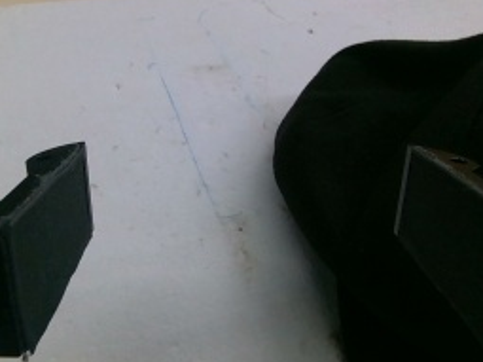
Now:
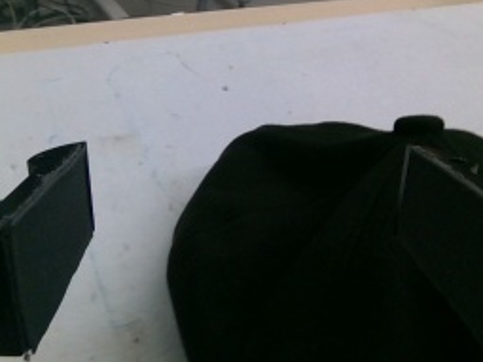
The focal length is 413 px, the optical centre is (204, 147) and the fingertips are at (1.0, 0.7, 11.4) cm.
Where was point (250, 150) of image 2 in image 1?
[353, 61]
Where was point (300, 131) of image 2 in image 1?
[404, 42]
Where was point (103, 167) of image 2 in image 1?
[198, 91]
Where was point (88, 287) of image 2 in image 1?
[192, 183]
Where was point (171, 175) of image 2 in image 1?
[263, 99]
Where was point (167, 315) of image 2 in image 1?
[269, 211]
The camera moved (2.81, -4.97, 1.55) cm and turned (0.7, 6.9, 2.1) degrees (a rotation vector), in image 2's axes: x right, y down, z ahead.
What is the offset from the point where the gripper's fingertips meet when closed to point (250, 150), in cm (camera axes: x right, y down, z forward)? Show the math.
In image 1: (353, 61)
Lens distortion: small
With the camera's turn undone = (353, 61) rotated by (-0.7, -6.9, -2.1) degrees = (296, 65)
Disparity in y = 65 - 150 = -85 px
Pixels from centre = 65 - 147 = -82 px
Depth = (focal length × move down - pixels from centre × move ahead) / disparity = (413 × (-4.97) - (-82) × 1.55) / (-85) = (-2052.61 - (-127.1)) / (-85) = -1925.51 / (-85) = 22.7 cm
Right of the camera = (x - centre x) × depth / focal length = (250 - 204) × 22.7 / 413 = 2.5 cm
Down from the camera = (y - centre y) × depth / focal length = (150 - 147) × 22.7 / 413 = 0.2 cm
From the fingertips = (right, down, depth) - fingertips = (2.5, 0.2, 22.7) - (1.0, 0.7, 11.4) = (1.5, -0.5, 11.3) cm
Between the fingers? no
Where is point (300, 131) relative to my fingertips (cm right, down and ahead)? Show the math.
In image 1: (404, 42)
Lens distortion: small
With the camera's turn undone = (404, 42) rotated by (-0.7, -6.9, -2.1) degrees = (342, 46)
Disparity in y = 46 - 131 = -85 px
Pixels from centre = 46 - 147 = -101 px
Depth = (focal length × move down - pixels from centre × move ahead) / disparity = (413 × (-4.97) - (-101) × 1.55) / (-85) = (-2052.61 - (-156.55)) / (-85) = -1896.06 / (-85) = 22.3 cm
Right of the camera = (x - centre x) × depth / focal length = (300 - 204) × 22.3 / 413 = 5.2 cm
Down from the camera = (y - centre y) × depth / focal length = (131 - 147) × 22.3 / 413 = -0.9 cm
From the fingertips = (right, down, depth) - fingertips = (5.2, -0.9, 22.3) - (1.0, 0.7, 11.4) = (4.2, -1.6, 10.9) cm
Between the fingers? no
